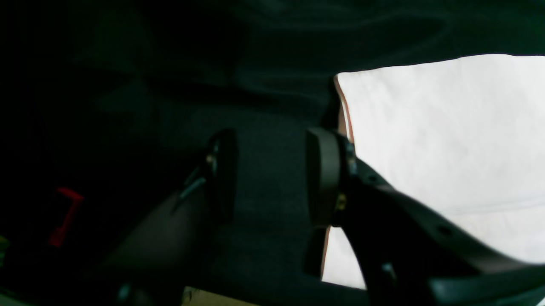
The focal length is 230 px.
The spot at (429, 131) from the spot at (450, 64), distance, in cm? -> 5.8cm
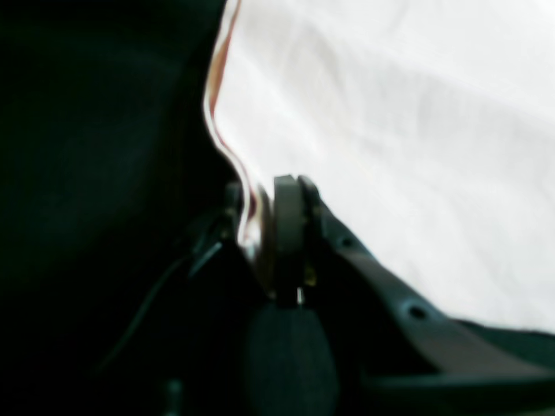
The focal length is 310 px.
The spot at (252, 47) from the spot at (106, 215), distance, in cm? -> 10.7cm
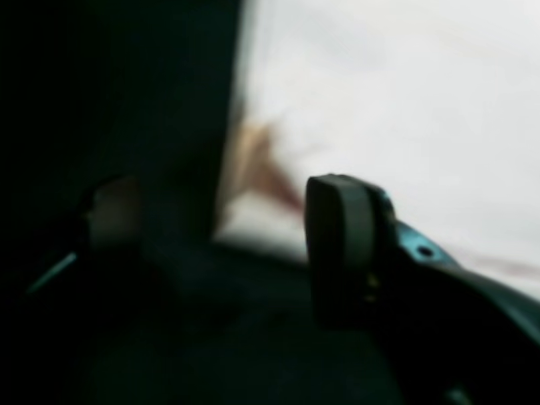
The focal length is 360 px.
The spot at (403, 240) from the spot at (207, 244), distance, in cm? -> 11.6cm
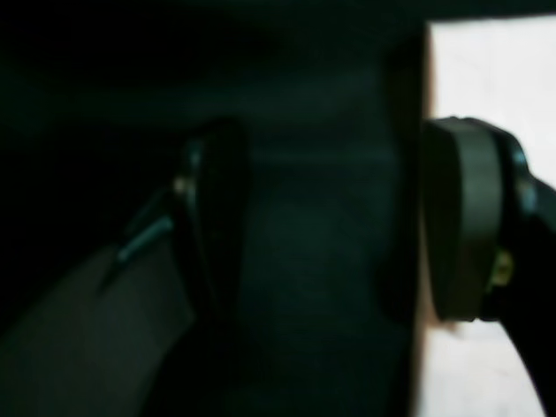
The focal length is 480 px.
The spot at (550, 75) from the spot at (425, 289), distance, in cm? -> 9.6cm
